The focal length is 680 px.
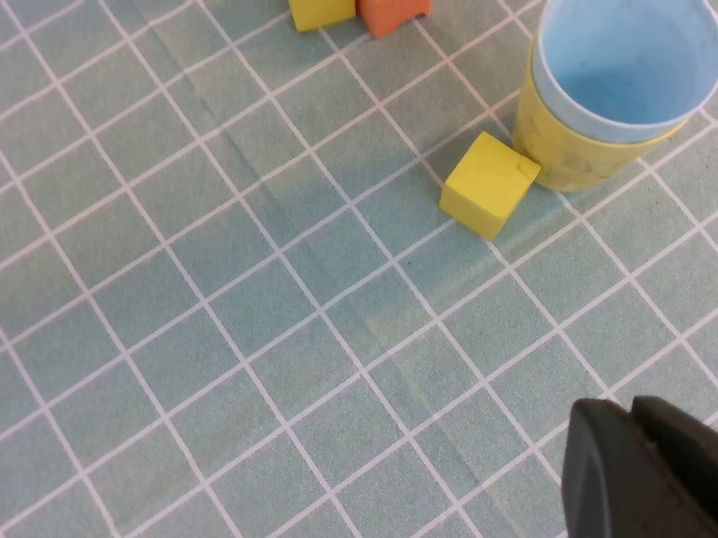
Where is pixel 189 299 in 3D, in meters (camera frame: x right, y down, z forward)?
(-0.091, 0.012, 0.361)

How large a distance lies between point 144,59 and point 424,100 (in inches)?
6.42

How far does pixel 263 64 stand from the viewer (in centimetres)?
39.3

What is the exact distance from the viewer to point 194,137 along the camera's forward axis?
0.383 meters

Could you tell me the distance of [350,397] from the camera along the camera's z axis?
346 millimetres

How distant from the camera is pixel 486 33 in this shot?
39.5cm

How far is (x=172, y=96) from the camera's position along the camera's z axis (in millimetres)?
390

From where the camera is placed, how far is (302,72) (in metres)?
0.391

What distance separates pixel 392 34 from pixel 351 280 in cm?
14.9

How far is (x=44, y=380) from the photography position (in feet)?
1.156

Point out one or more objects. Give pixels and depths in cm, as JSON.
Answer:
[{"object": "light blue cup", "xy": [616, 57], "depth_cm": 33.8}]

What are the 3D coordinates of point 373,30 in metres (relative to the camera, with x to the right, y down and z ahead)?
(0.007, -0.140, 0.391)

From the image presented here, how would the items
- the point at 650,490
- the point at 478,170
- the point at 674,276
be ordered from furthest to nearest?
the point at 674,276, the point at 478,170, the point at 650,490

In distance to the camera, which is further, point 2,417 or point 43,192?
point 43,192

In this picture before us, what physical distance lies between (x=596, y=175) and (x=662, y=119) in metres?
0.037

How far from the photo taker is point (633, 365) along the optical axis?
34.8cm

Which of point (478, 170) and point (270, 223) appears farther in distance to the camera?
point (270, 223)

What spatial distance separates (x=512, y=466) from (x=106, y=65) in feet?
1.030
